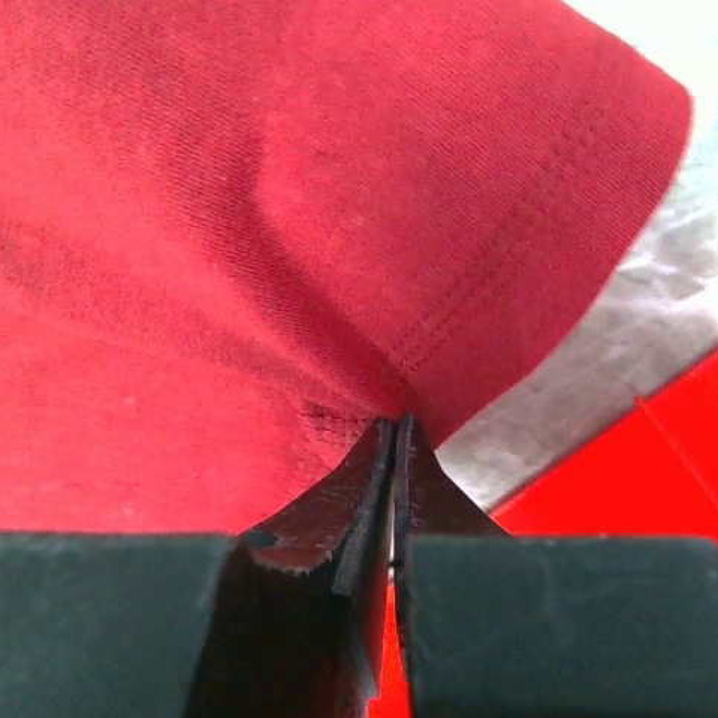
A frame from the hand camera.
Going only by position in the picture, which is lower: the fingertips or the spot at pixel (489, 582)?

the spot at pixel (489, 582)

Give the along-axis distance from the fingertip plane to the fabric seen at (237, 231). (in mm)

approx. 7 mm

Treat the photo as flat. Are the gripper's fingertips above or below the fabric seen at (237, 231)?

below

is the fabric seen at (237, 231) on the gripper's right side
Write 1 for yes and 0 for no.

0

